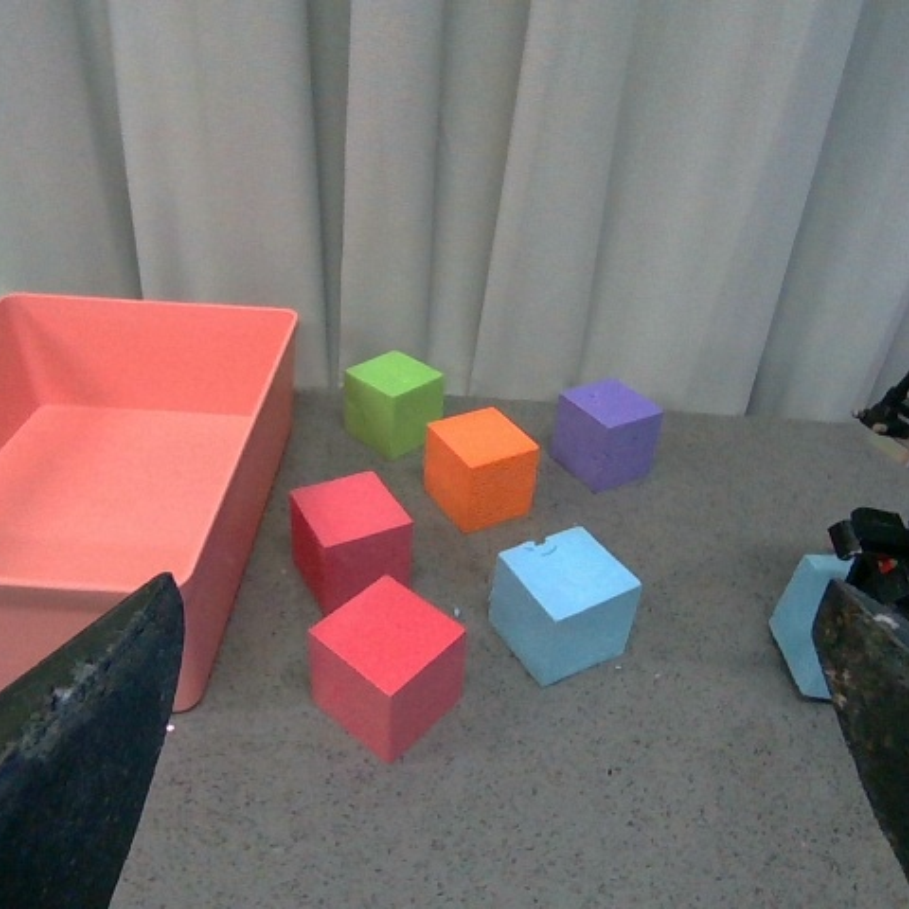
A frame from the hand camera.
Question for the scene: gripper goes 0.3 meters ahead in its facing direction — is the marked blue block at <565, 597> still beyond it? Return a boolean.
False
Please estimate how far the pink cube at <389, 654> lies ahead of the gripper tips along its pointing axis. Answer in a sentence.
The fingertips would draw even with the pink cube at <389, 654> after a forward move of 0.202 meters.
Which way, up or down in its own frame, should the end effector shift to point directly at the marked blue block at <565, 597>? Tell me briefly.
Go down.
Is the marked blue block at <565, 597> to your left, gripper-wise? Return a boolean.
False
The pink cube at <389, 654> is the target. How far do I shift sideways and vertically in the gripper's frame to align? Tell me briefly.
It's 0.025 meters to the left and 0.200 meters down.
